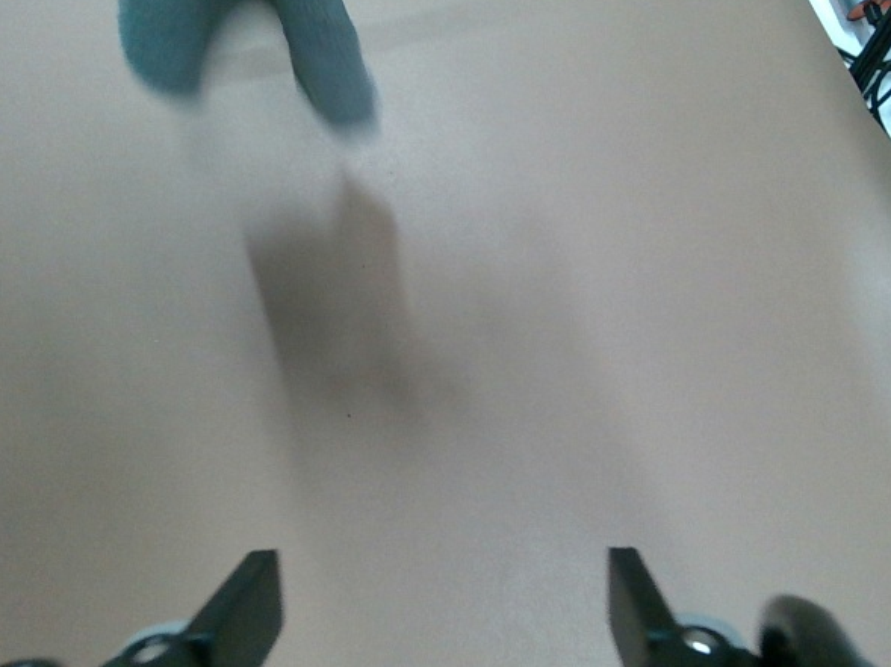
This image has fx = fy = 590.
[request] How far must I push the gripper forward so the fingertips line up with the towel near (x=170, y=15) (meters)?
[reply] 0.114
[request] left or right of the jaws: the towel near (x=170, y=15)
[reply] left
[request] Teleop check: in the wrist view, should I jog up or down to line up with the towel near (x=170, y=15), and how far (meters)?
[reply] up 0.191
